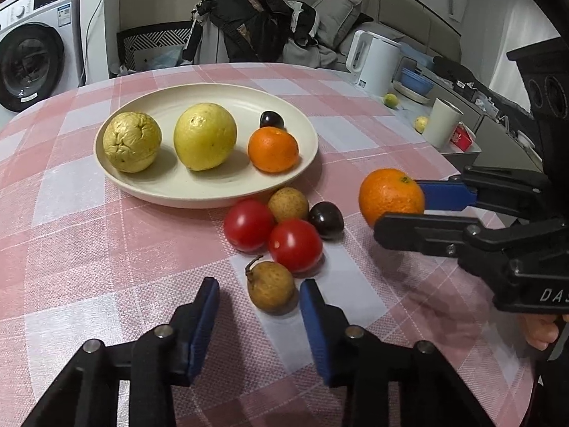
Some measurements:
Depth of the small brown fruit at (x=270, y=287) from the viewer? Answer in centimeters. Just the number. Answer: 11.5
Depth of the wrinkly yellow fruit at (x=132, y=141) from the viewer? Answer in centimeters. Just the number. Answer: 14.9
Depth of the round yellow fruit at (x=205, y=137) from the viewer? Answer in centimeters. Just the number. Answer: 15.8
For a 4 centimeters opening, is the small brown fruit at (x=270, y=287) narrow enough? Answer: yes
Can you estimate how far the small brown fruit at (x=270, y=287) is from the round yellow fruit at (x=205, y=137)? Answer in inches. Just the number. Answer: 4.2
